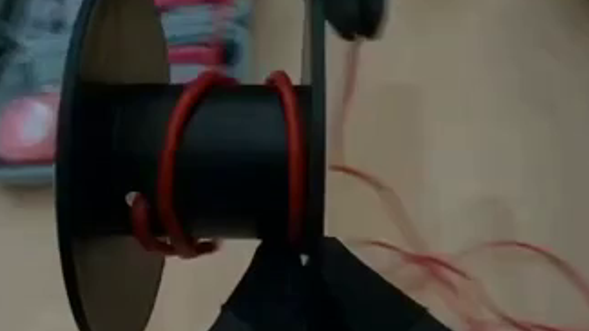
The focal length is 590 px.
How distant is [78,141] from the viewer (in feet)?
0.324

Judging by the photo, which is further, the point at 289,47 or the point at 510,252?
the point at 289,47

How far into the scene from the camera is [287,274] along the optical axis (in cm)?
8.6

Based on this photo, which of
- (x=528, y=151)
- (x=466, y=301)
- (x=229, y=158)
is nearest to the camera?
(x=229, y=158)

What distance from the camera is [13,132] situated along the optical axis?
1.387 ft

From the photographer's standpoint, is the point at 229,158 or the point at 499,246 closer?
the point at 229,158

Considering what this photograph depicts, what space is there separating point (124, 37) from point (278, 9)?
0.391m

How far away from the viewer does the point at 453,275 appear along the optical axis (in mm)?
351

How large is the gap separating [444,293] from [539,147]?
121 millimetres

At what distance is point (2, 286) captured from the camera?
15.19 inches

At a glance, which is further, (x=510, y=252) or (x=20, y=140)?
(x=20, y=140)

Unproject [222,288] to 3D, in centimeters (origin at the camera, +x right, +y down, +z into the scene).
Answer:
(-4.6, 7.7, 36.6)

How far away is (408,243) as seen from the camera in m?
0.366

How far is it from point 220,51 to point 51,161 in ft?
0.494

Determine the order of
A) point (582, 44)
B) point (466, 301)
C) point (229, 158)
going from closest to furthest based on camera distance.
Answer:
1. point (229, 158)
2. point (466, 301)
3. point (582, 44)

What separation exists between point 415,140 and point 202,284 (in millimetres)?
173

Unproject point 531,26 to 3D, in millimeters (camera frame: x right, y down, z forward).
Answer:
(177, -104, 448)

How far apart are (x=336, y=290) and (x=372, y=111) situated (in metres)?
0.350

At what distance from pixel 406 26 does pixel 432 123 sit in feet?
0.318

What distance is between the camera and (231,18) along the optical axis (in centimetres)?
46.5

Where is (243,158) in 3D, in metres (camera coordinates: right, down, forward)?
(-0.010, -0.001, 0.108)

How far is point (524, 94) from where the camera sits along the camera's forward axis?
16.34 inches

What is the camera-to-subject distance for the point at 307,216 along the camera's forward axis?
4.00 inches
